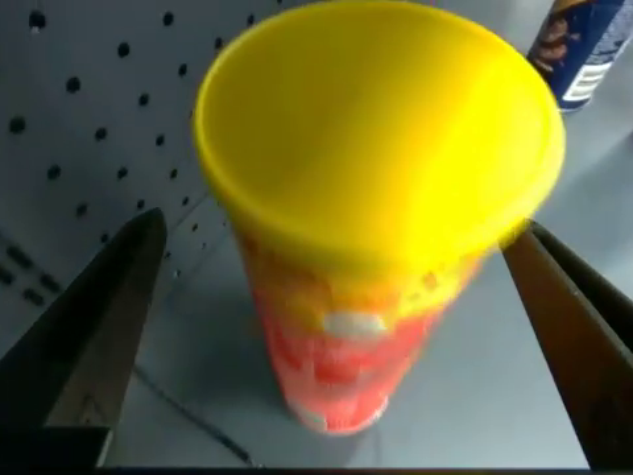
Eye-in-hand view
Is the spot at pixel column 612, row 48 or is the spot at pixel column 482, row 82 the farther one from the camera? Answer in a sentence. The spot at pixel column 612, row 48 is more distant.
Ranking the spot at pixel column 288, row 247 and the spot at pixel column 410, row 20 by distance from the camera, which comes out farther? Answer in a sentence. I'd go with the spot at pixel column 410, row 20.
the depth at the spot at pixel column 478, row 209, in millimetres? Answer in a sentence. It's about 74mm away.
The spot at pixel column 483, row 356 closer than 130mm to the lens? No
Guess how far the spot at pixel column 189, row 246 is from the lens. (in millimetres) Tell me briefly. 286mm.
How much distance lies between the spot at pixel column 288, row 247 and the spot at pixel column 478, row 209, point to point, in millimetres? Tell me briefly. Just about 32mm.
